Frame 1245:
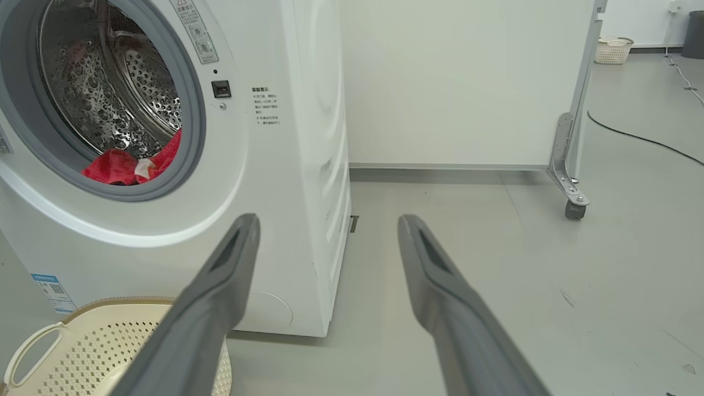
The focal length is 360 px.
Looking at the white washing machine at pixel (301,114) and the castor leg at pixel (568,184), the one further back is the castor leg.
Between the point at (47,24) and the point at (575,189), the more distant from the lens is the point at (575,189).
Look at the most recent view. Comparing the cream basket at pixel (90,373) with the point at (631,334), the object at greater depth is the point at (631,334).
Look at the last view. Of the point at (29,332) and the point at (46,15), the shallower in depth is the point at (46,15).
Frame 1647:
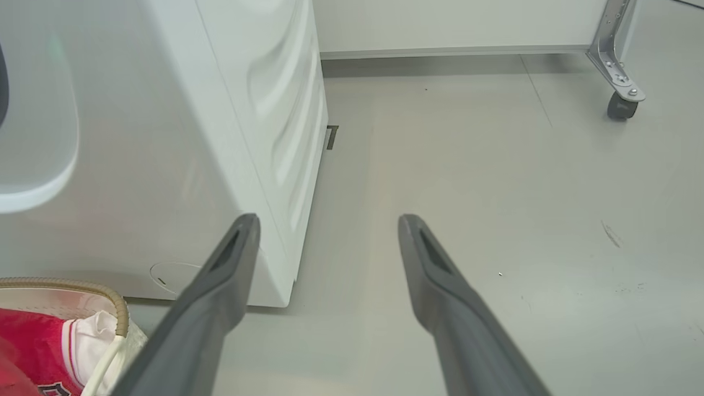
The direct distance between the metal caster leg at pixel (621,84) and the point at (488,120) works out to 256 millimetres.
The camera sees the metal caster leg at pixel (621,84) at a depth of 763 millimetres.
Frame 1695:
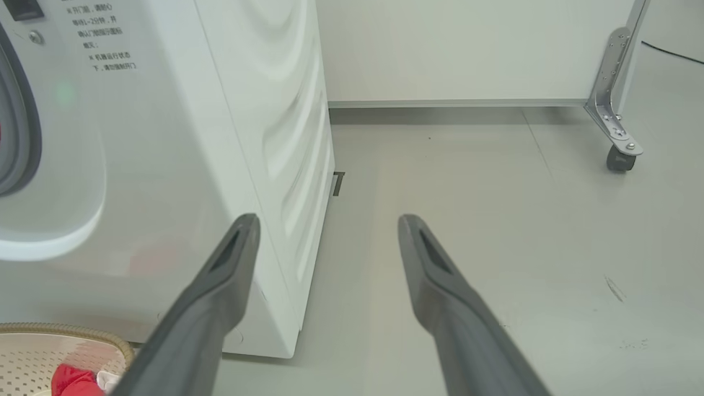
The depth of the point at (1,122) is 255 millimetres.
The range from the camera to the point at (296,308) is 489 millimetres.
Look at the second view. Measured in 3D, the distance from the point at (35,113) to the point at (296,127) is 322 millimetres.
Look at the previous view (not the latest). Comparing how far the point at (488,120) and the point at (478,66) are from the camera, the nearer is the point at (488,120).
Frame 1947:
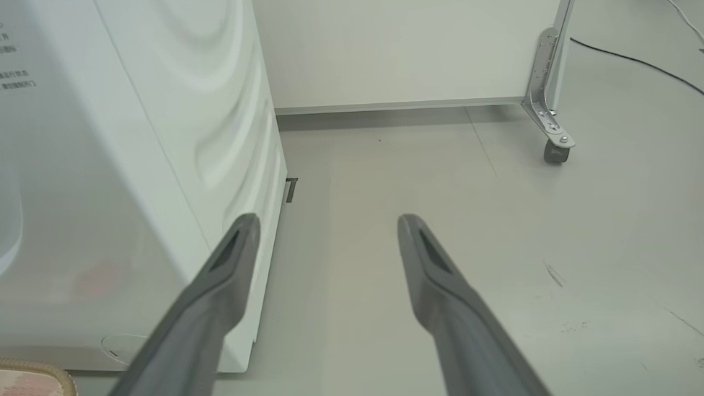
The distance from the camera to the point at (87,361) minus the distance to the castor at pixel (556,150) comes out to -384 millimetres.
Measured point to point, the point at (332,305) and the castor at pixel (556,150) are 585 millimetres apart.
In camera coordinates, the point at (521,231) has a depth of 692 millimetres.
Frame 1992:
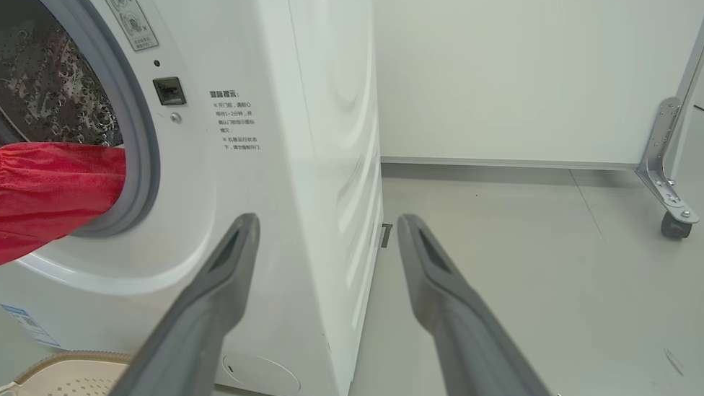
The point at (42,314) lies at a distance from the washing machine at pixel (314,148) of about 558 millimetres.
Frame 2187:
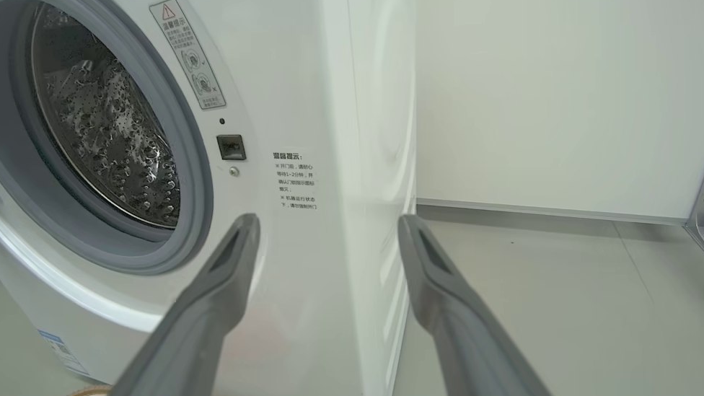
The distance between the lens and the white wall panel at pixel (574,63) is 748 millimetres.
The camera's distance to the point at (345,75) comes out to 248 millimetres.
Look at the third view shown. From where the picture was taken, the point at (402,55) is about 831 millimetres away.
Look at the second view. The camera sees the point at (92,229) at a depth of 354 millimetres.
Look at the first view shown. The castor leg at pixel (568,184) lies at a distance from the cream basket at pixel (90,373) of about 1229 millimetres.
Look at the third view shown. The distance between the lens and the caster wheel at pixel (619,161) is 771 millimetres.
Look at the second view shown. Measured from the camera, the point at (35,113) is 269 millimetres away.
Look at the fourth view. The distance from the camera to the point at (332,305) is 575 millimetres.
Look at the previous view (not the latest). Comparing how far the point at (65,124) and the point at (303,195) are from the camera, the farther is the point at (65,124).
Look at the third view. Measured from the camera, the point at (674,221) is 686 millimetres away.
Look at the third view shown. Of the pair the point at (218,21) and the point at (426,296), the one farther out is the point at (218,21).
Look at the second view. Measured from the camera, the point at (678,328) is 481 millimetres away.
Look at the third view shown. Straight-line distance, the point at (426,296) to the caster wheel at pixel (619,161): 860 millimetres.
